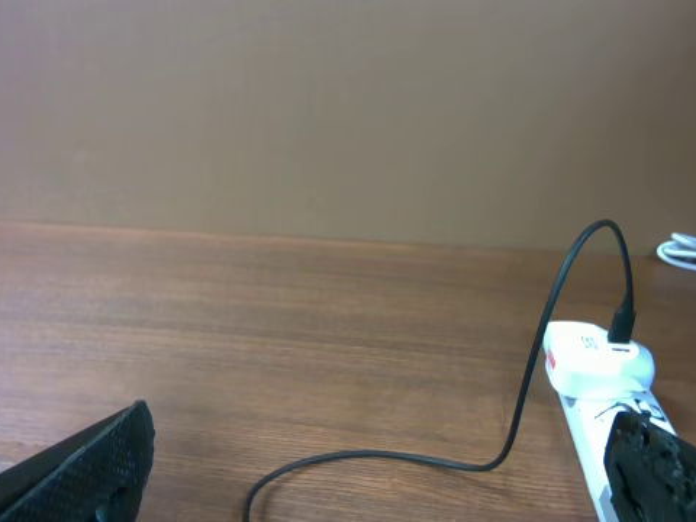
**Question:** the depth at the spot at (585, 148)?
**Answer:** Approx. 0.554 metres

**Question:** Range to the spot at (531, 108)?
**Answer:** Approx. 0.543 metres

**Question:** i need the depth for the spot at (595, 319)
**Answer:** Approx. 0.466 metres

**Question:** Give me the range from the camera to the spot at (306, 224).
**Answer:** Approx. 0.651 metres

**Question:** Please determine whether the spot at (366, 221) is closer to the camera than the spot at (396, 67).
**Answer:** No

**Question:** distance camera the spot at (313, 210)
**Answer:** Approx. 0.641 metres

